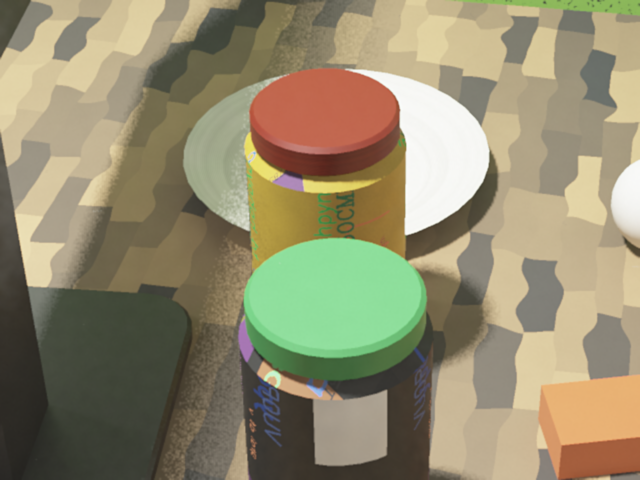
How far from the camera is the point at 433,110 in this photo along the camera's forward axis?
89.0cm

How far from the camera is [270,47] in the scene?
3.191 feet

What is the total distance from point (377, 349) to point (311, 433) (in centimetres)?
4.4

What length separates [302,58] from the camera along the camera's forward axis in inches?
37.87

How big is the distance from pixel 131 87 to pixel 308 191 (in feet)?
0.972

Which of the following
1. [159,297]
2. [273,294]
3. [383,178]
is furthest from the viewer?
[159,297]

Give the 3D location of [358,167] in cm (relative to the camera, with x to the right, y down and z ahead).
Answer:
(1.6, -3.1, 67.2)

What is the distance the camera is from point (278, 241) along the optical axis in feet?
2.289

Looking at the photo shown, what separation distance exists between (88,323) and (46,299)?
0.095 ft

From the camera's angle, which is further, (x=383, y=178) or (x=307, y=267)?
(x=383, y=178)

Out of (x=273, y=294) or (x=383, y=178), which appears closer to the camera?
(x=273, y=294)

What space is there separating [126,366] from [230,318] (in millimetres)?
64

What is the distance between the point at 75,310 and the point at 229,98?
18.5 cm

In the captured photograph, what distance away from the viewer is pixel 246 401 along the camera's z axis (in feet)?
1.984

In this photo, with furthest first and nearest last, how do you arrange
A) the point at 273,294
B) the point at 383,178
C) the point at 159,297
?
the point at 159,297 → the point at 383,178 → the point at 273,294

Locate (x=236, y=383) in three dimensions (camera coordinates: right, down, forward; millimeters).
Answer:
(-39, 67, 739)

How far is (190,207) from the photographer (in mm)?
847

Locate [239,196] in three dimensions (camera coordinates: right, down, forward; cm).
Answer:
(-4.2, -2.3, 83.6)

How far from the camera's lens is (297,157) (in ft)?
2.189

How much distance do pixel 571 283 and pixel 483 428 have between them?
113mm

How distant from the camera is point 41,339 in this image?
0.751 metres

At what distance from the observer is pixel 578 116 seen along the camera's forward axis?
35.69 inches
